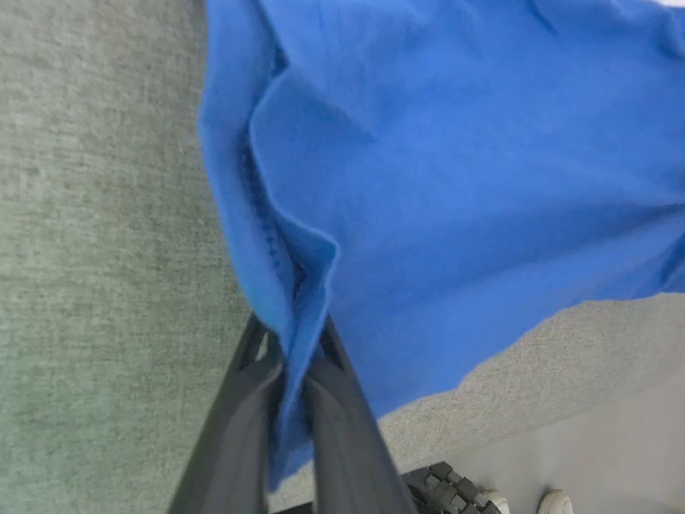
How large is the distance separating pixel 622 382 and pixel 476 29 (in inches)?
10.13

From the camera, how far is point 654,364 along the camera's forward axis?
31.2cm

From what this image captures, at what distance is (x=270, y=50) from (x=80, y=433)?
101mm

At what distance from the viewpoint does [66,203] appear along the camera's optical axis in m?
0.09

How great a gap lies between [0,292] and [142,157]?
0.135 ft

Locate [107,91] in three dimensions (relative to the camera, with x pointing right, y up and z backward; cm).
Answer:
(-5.1, 3.6, -8.7)

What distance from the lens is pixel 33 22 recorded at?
7.7 cm

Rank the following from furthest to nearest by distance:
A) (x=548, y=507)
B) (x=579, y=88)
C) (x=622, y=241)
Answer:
(x=548, y=507)
(x=622, y=241)
(x=579, y=88)

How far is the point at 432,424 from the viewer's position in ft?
0.61

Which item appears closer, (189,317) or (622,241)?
(189,317)

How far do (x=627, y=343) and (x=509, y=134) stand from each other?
0.658ft

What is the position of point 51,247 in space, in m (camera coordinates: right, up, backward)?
(-0.063, 0.002, -0.085)

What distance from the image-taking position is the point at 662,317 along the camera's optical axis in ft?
1.00

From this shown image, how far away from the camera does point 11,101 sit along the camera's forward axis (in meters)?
0.08

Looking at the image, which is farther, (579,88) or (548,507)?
(548,507)

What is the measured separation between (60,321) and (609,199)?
0.20 metres

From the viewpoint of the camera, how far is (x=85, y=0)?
8.2cm

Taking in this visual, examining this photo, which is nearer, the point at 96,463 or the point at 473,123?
the point at 96,463

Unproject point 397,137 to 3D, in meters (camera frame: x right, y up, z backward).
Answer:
(0.016, 0.035, -0.125)

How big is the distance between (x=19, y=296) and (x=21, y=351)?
1.2 centimetres

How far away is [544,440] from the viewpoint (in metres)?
0.82

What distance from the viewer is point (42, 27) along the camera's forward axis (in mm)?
78

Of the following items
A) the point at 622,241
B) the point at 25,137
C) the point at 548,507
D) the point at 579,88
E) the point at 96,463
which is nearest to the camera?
the point at 25,137
